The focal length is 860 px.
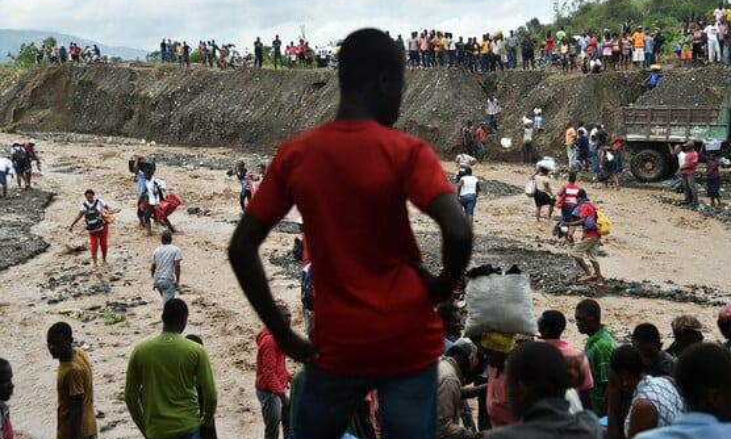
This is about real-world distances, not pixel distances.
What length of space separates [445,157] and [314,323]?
29047 mm

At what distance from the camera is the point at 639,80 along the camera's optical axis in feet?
98.0

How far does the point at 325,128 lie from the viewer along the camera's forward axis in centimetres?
269

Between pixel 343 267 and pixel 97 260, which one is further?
pixel 97 260

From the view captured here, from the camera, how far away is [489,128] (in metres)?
32.3

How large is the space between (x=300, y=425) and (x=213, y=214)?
19.6m

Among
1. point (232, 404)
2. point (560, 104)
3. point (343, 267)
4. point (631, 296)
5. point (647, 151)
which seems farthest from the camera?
point (560, 104)

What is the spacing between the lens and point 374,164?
2580mm

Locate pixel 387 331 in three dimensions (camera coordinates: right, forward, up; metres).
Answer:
(0.06, 2.56, -0.34)

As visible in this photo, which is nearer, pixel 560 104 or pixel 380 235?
pixel 380 235

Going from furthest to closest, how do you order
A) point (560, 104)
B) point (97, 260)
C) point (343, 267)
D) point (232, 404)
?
point (560, 104) → point (97, 260) → point (232, 404) → point (343, 267)

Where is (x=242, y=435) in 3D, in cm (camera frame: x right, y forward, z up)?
(-127, 887, -223)

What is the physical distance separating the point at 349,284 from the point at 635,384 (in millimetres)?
2738

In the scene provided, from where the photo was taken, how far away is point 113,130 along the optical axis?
43669 mm

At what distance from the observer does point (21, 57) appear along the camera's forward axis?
55.8 metres

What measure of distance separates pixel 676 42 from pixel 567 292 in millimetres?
23485

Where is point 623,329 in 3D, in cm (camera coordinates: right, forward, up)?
(351, 1162, -149)

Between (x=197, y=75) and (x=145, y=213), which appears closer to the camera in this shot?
(x=145, y=213)

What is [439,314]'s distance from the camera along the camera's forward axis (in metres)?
2.91

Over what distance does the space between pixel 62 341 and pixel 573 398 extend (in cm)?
372

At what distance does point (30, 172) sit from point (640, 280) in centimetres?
1985

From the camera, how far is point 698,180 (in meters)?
24.8

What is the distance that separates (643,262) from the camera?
15.9 metres
